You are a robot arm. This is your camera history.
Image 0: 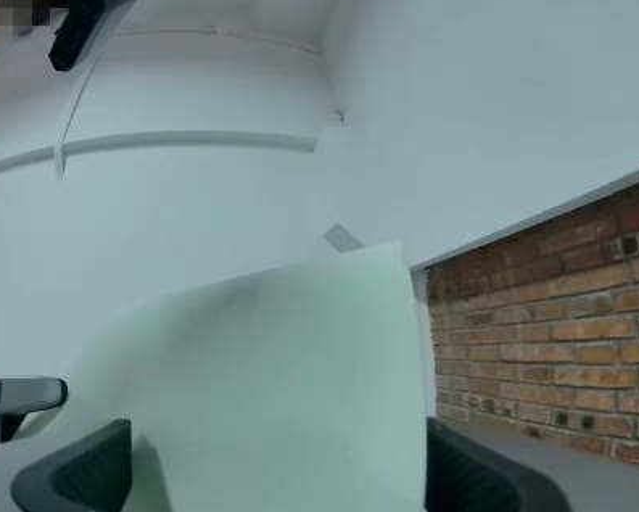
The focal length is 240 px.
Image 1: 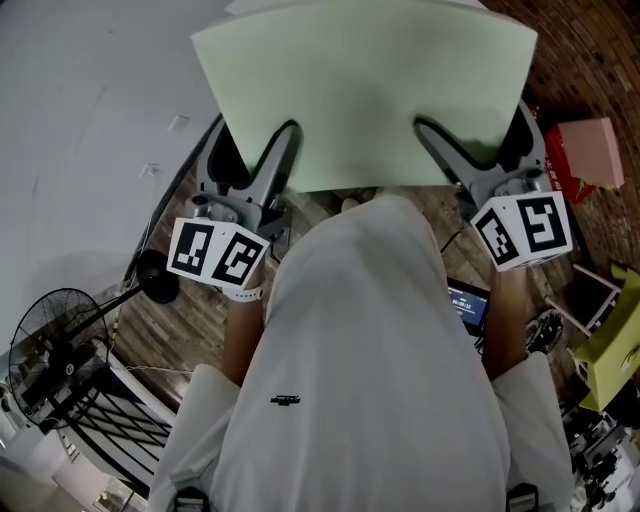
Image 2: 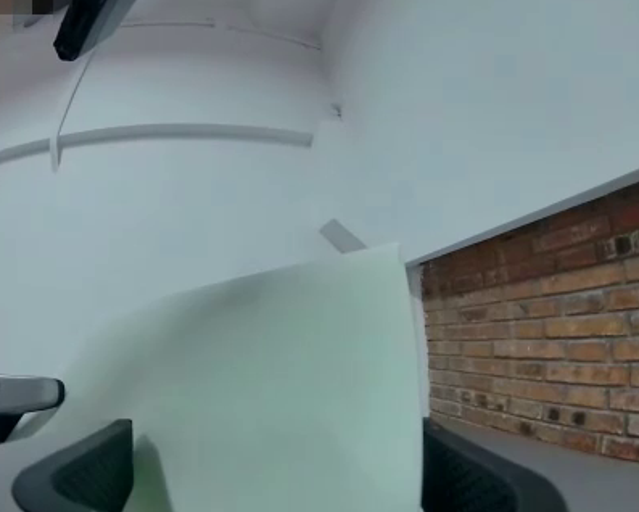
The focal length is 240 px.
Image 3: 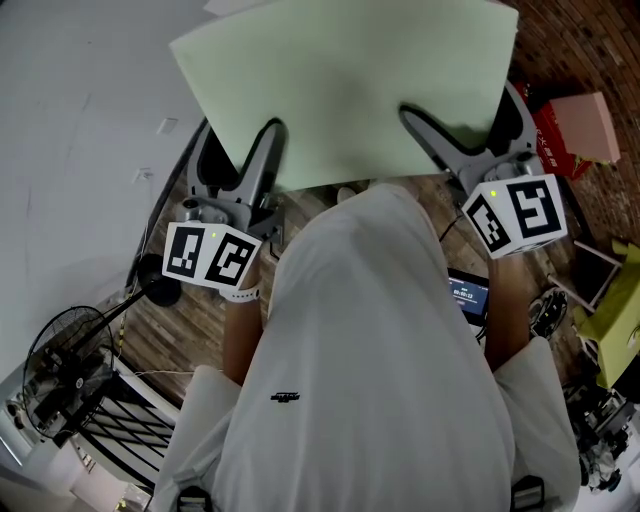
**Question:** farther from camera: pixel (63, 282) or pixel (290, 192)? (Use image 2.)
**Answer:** pixel (290, 192)

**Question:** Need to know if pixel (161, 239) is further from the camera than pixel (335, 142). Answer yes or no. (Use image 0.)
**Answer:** No

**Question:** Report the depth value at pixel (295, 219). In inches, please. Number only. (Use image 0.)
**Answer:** 44.1

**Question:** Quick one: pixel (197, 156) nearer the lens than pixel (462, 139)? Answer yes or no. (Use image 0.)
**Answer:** No

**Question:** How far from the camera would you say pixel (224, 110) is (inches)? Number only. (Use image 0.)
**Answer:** 44.3

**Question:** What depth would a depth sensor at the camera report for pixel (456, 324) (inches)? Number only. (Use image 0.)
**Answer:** 34.9

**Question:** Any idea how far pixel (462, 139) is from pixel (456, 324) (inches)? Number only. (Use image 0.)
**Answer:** 24.9

